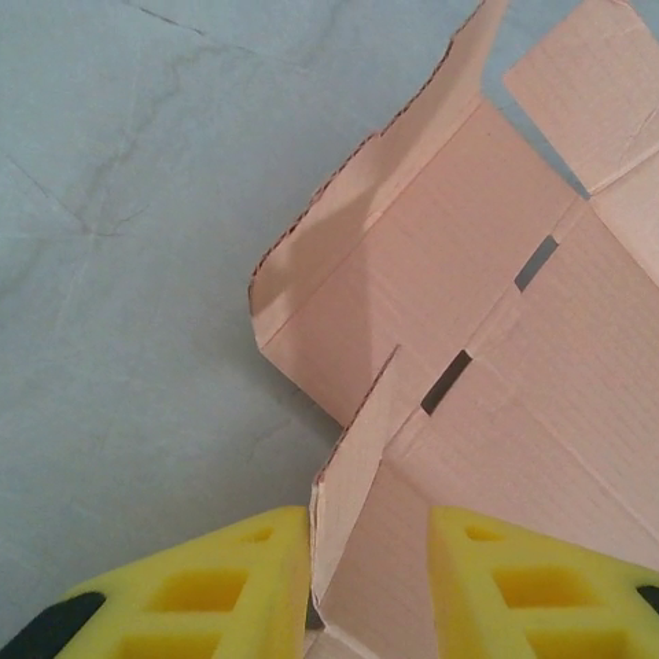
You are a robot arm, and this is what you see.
To center the gripper on the cardboard located at (623,418), go left or right? Answer in a sentence.

With the gripper as reference, the cardboard located at (623,418) sits to the right.

How far is the cardboard located at (623,418) from me, looking through this camera? Answer in a sentence.

The range from the camera to the cardboard located at (623,418) is 6.6 inches.

